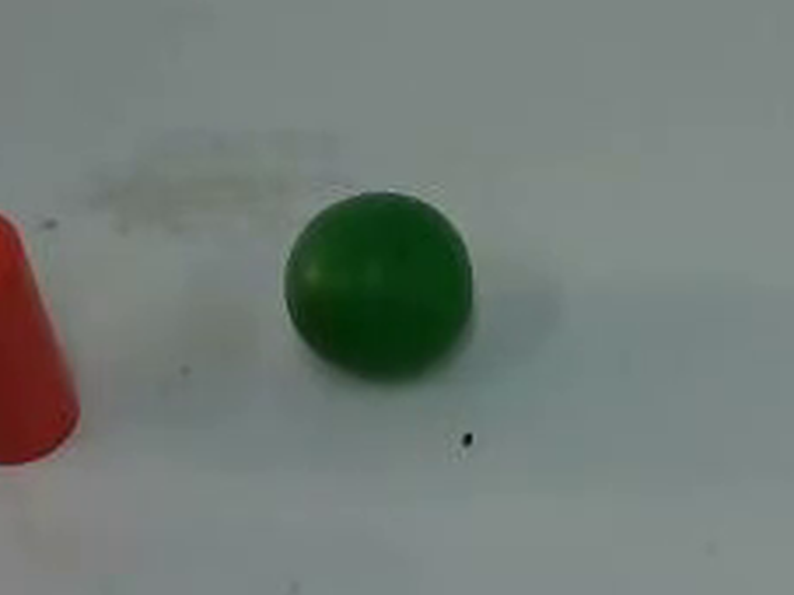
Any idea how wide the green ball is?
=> Around 4.3 cm.
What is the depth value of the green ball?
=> Around 48.6 cm.
